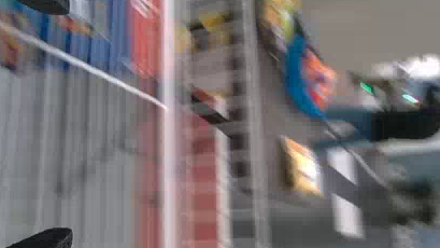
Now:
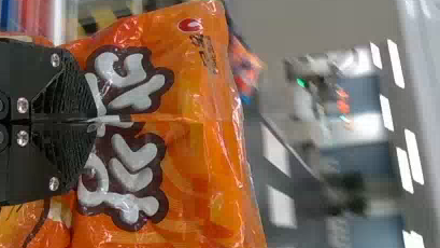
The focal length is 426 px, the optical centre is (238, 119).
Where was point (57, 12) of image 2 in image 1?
[167, 52]
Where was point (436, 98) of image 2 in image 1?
out of view
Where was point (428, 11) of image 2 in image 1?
out of view
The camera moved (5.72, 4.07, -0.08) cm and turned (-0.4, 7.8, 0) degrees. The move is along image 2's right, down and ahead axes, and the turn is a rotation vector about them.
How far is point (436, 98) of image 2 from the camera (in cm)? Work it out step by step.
Same point in image 1: out of view, so can't triangulate
Estimated depth ≈ 32.5 cm
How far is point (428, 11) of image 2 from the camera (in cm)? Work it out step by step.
Same point in image 1: out of view, so can't triangulate
Estimated depth ≈ 34.4 cm
